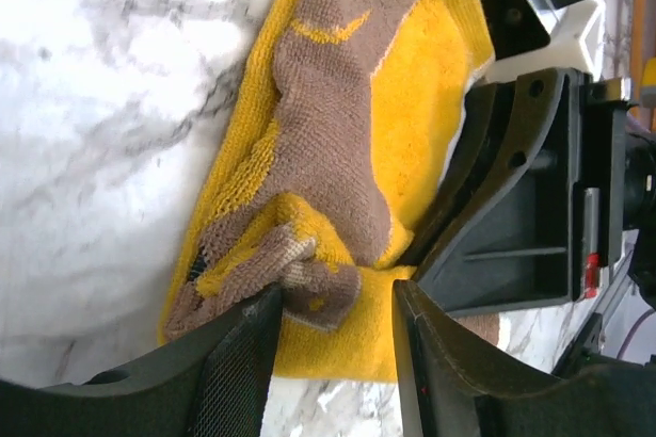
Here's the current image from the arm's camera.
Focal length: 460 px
Best lateral move for the gripper to line up with the towel at pixel (372,51): right.
Answer: to be horizontally centred in the photo, the yellow cloth at pixel (437,57) moves left.
